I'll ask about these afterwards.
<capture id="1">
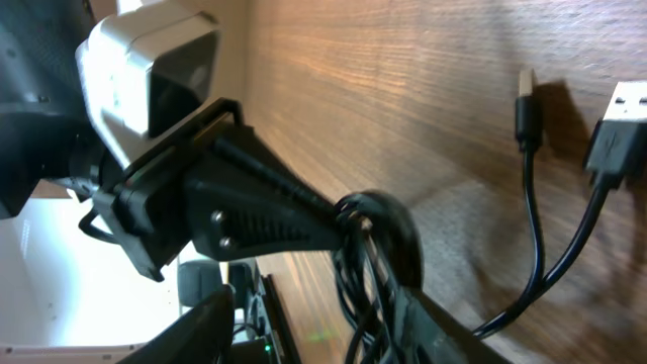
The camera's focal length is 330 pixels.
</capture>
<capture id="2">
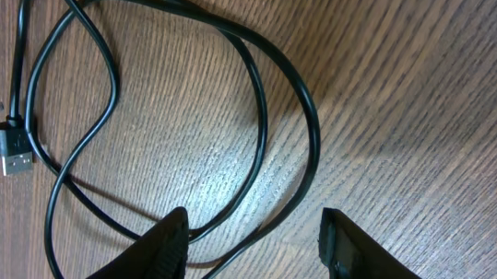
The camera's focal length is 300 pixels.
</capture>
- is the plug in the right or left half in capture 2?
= left
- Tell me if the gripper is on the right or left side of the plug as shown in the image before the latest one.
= left
